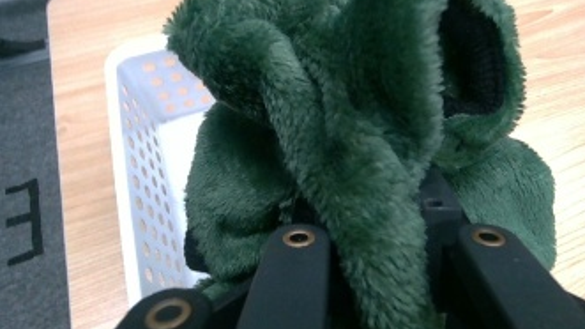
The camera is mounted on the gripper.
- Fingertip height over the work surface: 170mm
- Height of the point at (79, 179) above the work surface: 0mm
